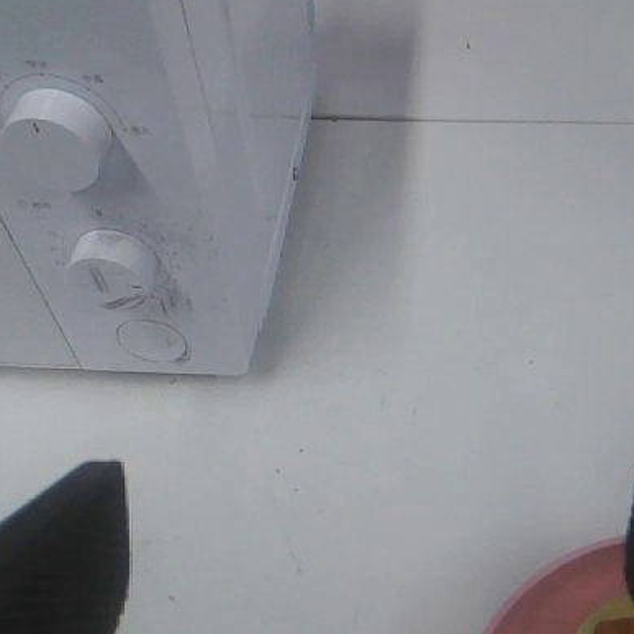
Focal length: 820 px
From where the fingers are now, what move reaches the microwave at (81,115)? Give all three directions.

To get to the microwave: 10.5 cm left, 2.9 cm up and 20.8 cm forward.

How far forward must the end effector still travel before its fingertips draw even with the round button at (56,140)?

About 20.3 cm along the axis.

Say whether the arm needs to shift left or right to align with the round button at (56,140).

The answer is left.

